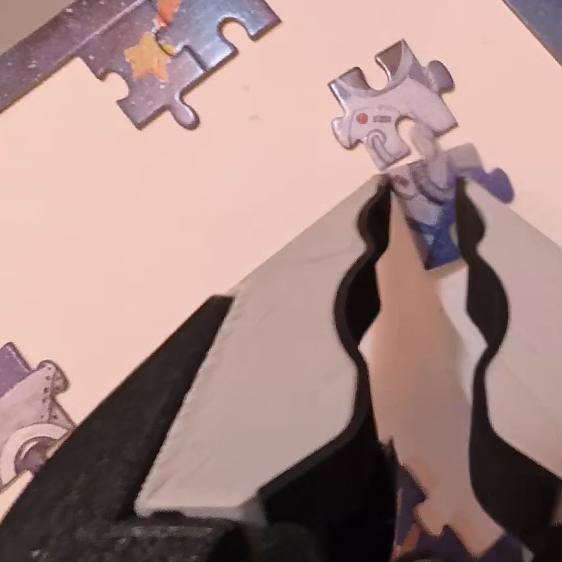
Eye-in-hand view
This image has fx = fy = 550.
Who is nearer to the camera, the point at column 101, row 493 or the point at column 245, row 48?
the point at column 101, row 493
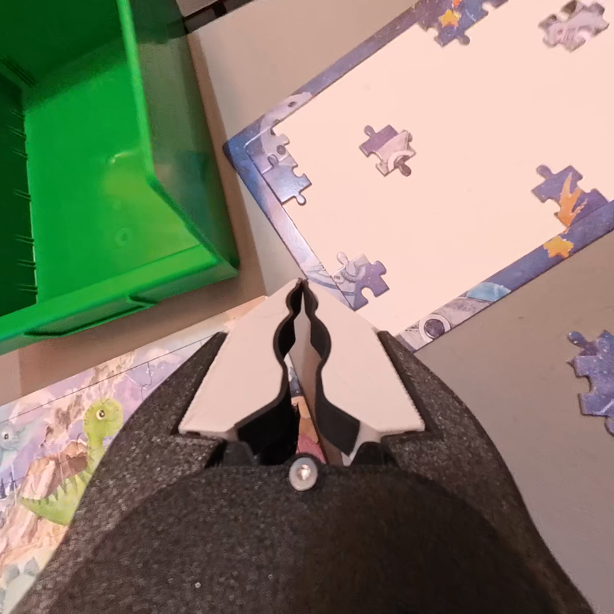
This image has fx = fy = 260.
Who is nearer to the camera, the point at column 107, row 373 or the point at column 368, row 305?
the point at column 368, row 305
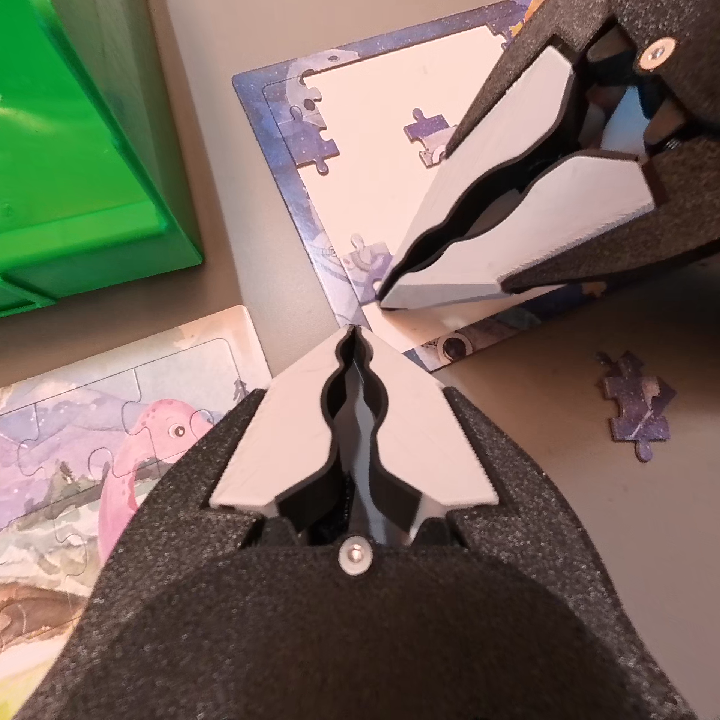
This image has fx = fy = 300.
Who is nearer to the camera, the point at column 164, row 149 or the point at column 672, row 711?
the point at column 672, row 711
